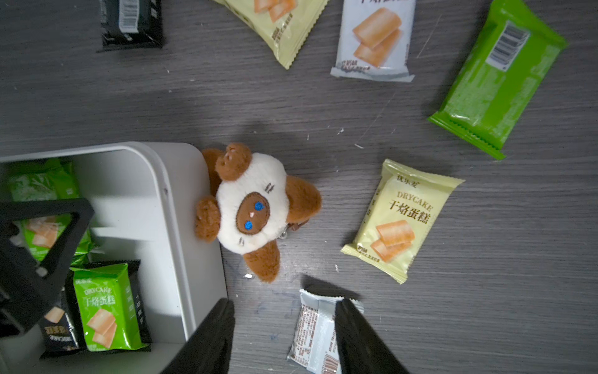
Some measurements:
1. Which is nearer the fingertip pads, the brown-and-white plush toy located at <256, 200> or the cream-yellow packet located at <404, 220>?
the brown-and-white plush toy
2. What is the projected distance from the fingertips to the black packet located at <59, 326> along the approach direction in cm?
about 5 centimeters
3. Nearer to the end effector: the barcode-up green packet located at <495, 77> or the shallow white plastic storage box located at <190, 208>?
the shallow white plastic storage box
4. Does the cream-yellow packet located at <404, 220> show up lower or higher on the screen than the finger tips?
higher
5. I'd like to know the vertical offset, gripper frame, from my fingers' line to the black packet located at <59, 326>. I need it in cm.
10 centimeters down
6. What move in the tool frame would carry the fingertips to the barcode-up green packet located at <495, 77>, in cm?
13 centimeters right, 9 centimeters up, 9 centimeters forward
